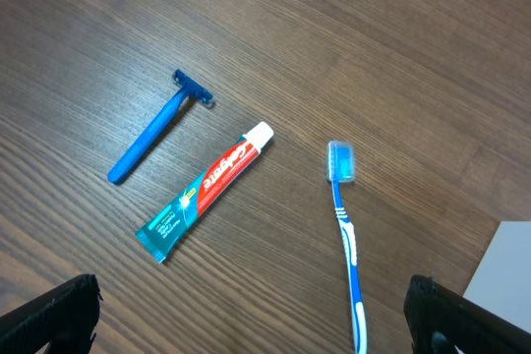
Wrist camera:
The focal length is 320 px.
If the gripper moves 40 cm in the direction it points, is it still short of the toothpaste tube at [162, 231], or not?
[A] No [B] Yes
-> A
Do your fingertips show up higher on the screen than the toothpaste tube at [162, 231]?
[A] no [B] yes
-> A
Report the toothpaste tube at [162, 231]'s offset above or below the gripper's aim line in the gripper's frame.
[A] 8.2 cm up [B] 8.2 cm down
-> B
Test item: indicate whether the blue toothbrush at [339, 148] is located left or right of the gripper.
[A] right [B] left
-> A
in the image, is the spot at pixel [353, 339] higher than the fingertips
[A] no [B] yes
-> A
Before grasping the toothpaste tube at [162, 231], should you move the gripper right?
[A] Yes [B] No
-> B
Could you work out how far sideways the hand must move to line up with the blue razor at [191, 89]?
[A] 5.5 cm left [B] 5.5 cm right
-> A
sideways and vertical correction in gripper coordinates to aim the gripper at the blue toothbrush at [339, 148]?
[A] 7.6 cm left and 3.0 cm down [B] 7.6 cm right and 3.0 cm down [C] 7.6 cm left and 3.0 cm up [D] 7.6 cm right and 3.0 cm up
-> B
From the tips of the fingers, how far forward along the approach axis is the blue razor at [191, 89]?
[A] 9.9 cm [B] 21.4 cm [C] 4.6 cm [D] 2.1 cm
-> B
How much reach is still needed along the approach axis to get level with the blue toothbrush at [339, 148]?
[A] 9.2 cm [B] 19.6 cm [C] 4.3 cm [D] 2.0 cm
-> B
